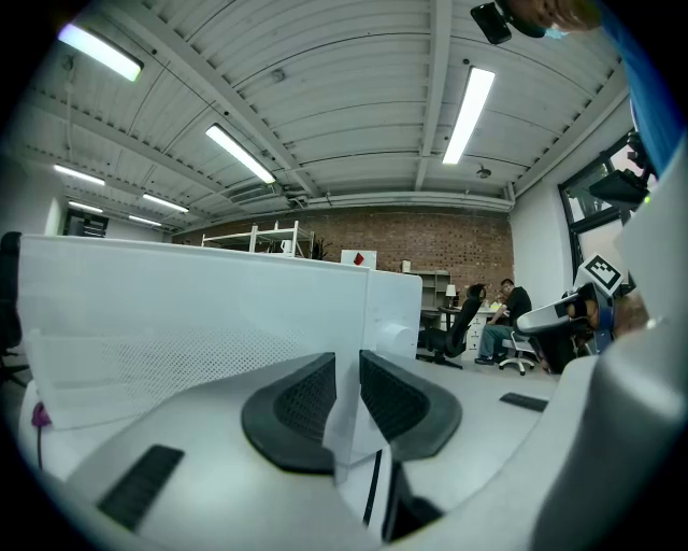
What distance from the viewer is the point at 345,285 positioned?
14.4 centimetres

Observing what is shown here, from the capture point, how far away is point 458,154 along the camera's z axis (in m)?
1.375

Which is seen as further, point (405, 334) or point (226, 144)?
point (226, 144)

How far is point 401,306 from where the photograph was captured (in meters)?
0.151

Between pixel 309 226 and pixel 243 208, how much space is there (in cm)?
172.0

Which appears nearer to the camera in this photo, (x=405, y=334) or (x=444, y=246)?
(x=405, y=334)

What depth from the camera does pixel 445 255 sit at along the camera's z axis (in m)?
2.602

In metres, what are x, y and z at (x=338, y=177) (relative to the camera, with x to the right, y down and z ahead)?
(-0.125, -1.773, 2.684)

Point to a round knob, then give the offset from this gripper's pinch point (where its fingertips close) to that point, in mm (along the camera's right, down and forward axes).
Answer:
[390,336], offset (31, -1, 23)

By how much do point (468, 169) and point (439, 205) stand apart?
79.5cm

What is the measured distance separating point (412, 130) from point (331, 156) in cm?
120.4

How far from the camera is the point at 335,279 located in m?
0.143

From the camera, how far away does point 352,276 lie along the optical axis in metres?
0.146

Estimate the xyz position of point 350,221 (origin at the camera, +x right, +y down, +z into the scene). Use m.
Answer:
(0.115, -1.043, 3.052)

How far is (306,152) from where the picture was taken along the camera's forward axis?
6.761ft

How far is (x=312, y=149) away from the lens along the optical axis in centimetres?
199.1

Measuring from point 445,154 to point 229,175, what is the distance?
3.558 metres

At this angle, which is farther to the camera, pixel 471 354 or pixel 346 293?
pixel 471 354
